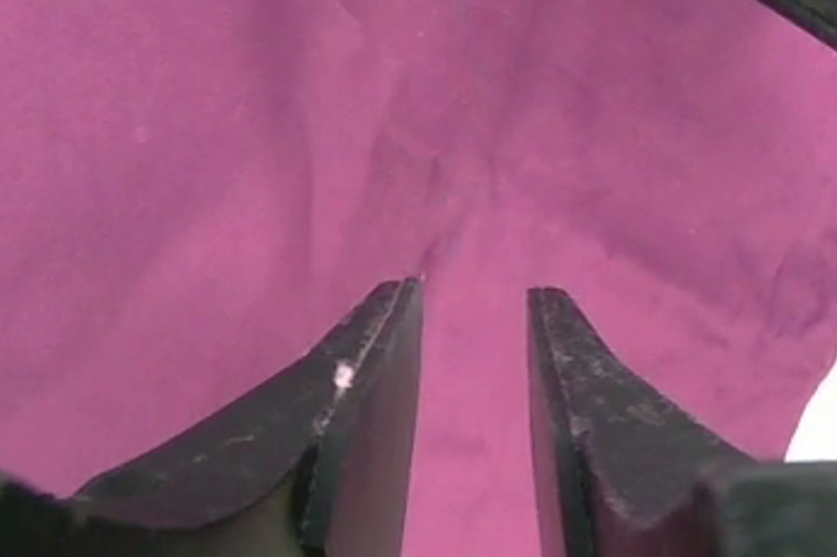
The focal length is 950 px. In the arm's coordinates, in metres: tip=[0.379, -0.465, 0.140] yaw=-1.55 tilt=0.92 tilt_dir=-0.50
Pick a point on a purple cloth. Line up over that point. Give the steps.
Purple cloth: pixel (197, 37)
Where the gripper would land: (244, 211)
Offset right in the image ≈ -0.011 m
Offset up in the image ≈ 0.044 m
Image right, in the arm's axes = (cos(yaw), sin(yaw)) = (cos(-1.55), sin(-1.55)) = (0.021, -1.000)
Image up, in the arm's axes = (-sin(yaw), cos(yaw)) = (1.000, 0.021)
Move = offset right · image right + offset up · image up = -0.011 · (0.021, -1.000) + 0.044 · (1.000, 0.021) = (0.044, 0.012) m
Goal = tip + move = (0.379, -0.465) + (0.044, 0.012) = (0.423, -0.453) m
Length of the move = √(0.044² + 0.012²) = 0.046 m
Lined up before the move (within 0.02 m)? 0.046 ≥ 0.02, so no
